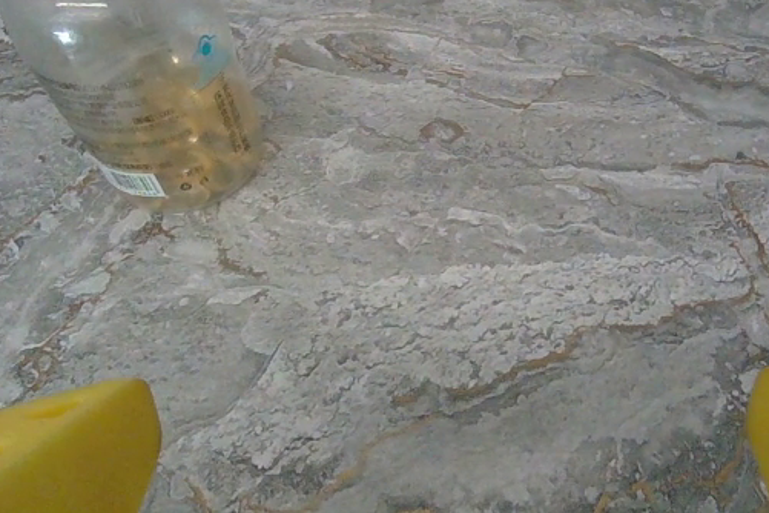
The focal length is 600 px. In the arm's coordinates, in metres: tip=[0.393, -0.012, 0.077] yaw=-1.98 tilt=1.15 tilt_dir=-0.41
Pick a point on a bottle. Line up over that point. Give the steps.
Bottle: pixel (112, 14)
Going straight down, the gripper lands at: (450, 497)
Error right in the image ≈ -0.077 m
Error up in the image ≈ 0.083 m
Image right, in the arm's axes = (cos(yaw), sin(yaw)) = (cos(-1.98), sin(-1.98)) = (-0.398, -0.917)
Image up, in the arm's axes = (-sin(yaw), cos(yaw)) = (0.917, -0.398)
Move = error right · image right + error up · image up = -0.077 · (-0.398, -0.917) + 0.083 · (0.917, -0.398) = (0.107, 0.038) m
New position = tip + move = (0.393, -0.012) + (0.107, 0.038) = (0.500, 0.026) m
Length of the move = √(0.107² + 0.038²) = 0.114 m
Lined up before moving (within 0.02 m)? 0.114 ≥ 0.02, so no
